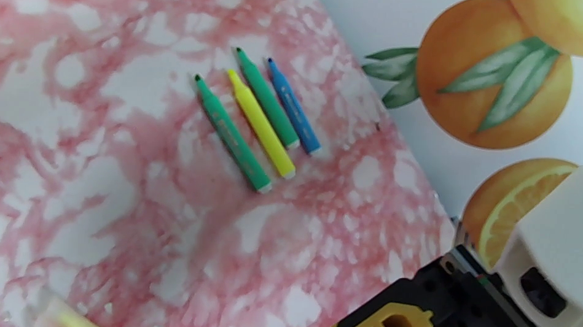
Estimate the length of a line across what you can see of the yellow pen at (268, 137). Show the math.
Actual span ≈ 12.2 cm
Endpoints: (229, 70), (291, 177)
Apparent span = √((291 - 229)² + (177 - 70)²) = 124 px
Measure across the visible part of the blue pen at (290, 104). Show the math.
Actual span ≈ 11.8 cm
Endpoints: (268, 59), (315, 153)
Apparent span = √((315 - 268)² + (153 - 59)²) = 105 px
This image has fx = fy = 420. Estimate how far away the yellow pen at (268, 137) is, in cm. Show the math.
Depth = focal length × actual span / apparent span = 420 × 12.2 / 124 = 41.3 cm
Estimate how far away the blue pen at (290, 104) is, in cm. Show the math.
Depth = focal length × actual span / apparent span = 420 × 11.8 / 105 = 47.2 cm
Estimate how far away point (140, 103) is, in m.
0.293
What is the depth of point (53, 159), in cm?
21.4
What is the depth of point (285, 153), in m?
0.403
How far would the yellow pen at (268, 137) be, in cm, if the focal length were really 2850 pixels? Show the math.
Depth = focal length × actual span / apparent span = 2850 × 12.2 / 124 = 280.4 cm
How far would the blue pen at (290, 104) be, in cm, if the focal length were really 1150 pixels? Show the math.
Depth = focal length × actual span / apparent span = 1150 × 11.8 / 105 = 129.2 cm
